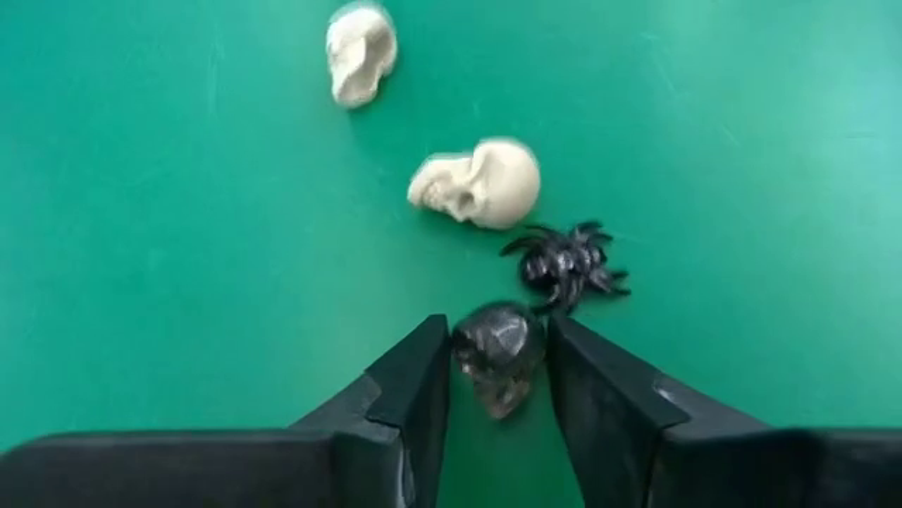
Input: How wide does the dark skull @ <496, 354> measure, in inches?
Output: 0.8
